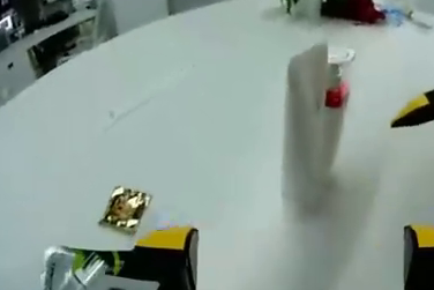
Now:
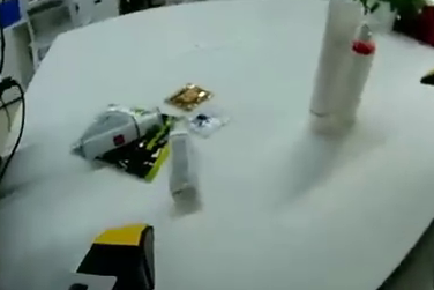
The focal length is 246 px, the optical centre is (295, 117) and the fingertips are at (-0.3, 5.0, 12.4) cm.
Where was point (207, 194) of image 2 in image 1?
out of view
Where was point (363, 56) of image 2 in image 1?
[337, 109]
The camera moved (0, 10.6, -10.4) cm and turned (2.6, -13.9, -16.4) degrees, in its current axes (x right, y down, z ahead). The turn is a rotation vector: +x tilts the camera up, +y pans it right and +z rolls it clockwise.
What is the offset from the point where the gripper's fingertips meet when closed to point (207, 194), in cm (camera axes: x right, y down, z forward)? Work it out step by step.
Match in image 1: out of view, so can't triangulate
Depth by eye ≈ 24.8 cm
Right of the camera ≈ -9.6 cm
Down from the camera ≈ 8.4 cm
Offset = (right, down, depth) − fingertips = (-9.6, 8.4, 24.8) − (-0.3, 5.0, 12.4) = (-9.3, 3.4, 12.4) cm
Would closing now pinch that exact spot? no
